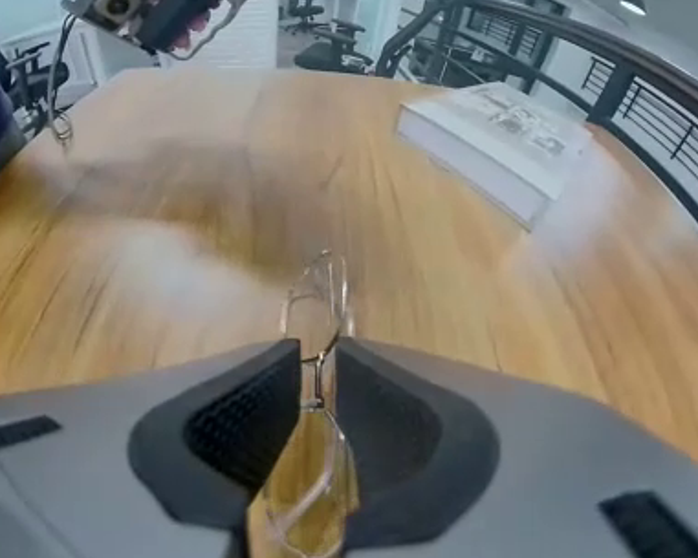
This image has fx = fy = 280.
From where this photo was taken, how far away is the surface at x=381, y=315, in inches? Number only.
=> 6.3
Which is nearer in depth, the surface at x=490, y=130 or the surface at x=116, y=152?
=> surface at x=116, y=152
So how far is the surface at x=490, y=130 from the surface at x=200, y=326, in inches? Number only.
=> 11.6
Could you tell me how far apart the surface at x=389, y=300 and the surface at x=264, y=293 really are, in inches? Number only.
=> 2.8
